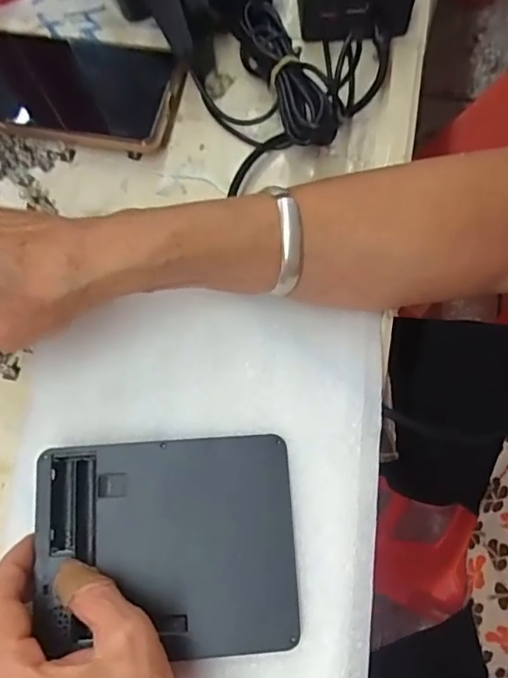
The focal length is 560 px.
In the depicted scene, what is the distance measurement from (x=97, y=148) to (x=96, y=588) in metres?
0.27

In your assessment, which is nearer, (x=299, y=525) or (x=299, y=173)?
(x=299, y=525)

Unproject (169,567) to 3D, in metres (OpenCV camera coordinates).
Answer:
(-0.044, 0.122, 0.287)

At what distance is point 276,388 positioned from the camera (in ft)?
1.02

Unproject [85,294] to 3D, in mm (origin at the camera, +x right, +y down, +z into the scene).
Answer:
(-79, -19, 268)

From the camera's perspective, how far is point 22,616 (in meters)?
0.25

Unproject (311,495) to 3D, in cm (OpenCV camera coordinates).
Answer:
(3.2, 8.8, 30.1)

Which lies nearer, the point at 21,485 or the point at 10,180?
the point at 21,485

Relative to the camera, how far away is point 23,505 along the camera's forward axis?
0.31 m

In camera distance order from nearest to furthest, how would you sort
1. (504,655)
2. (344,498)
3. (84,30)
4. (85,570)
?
(85,570) < (344,498) < (504,655) < (84,30)

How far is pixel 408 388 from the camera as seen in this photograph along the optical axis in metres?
0.52

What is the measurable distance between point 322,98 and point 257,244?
118 mm

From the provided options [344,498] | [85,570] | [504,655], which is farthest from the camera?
[504,655]

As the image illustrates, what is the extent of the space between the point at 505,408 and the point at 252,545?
0.31m

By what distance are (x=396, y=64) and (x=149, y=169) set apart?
0.575ft

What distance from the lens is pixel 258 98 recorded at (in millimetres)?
382

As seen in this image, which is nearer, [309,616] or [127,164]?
[309,616]

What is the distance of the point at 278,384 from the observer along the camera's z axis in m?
0.31

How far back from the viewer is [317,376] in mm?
310

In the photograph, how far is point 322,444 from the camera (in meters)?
0.30

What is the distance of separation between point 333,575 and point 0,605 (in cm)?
16.4

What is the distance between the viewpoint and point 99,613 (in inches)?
9.59

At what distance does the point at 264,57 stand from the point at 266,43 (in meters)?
0.01
